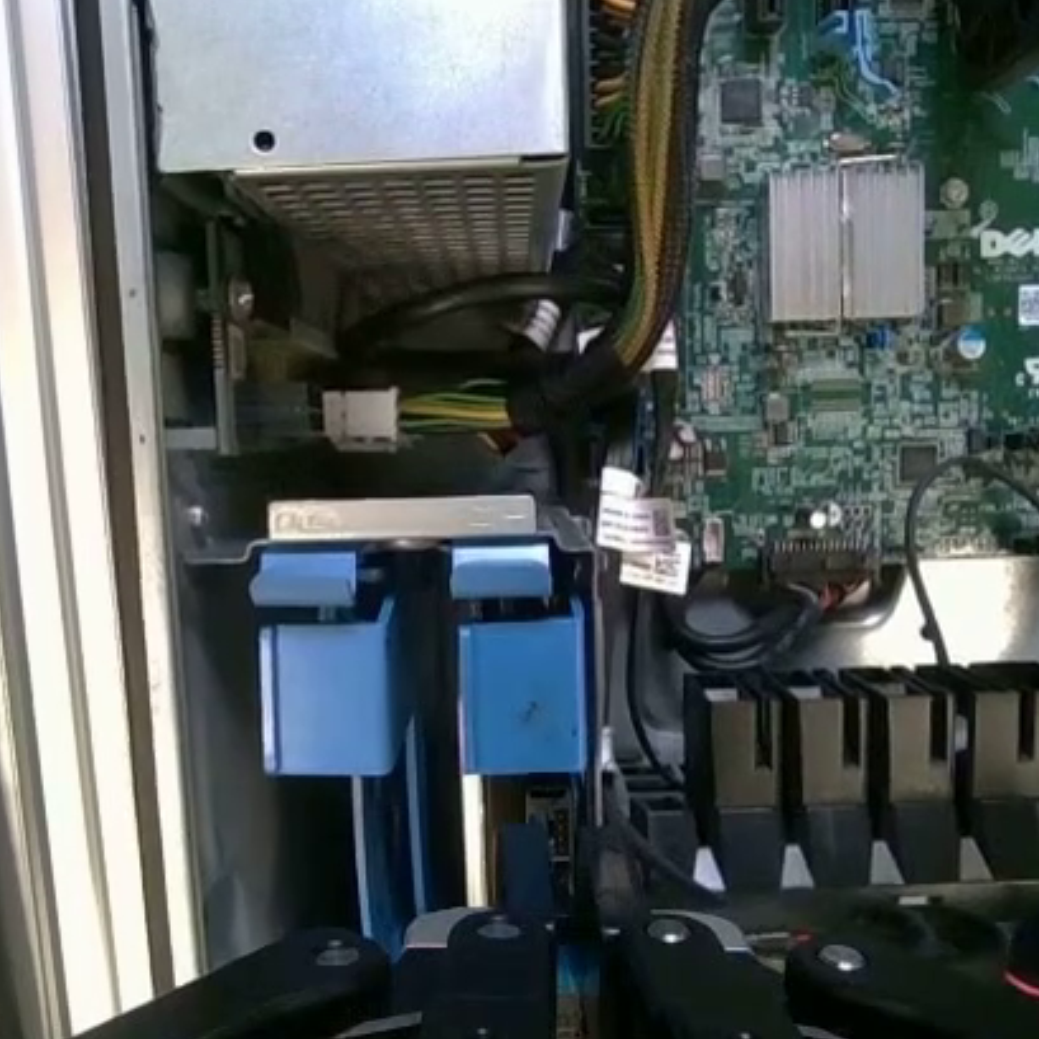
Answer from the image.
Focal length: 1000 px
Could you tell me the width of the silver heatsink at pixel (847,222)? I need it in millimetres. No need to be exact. 43 mm
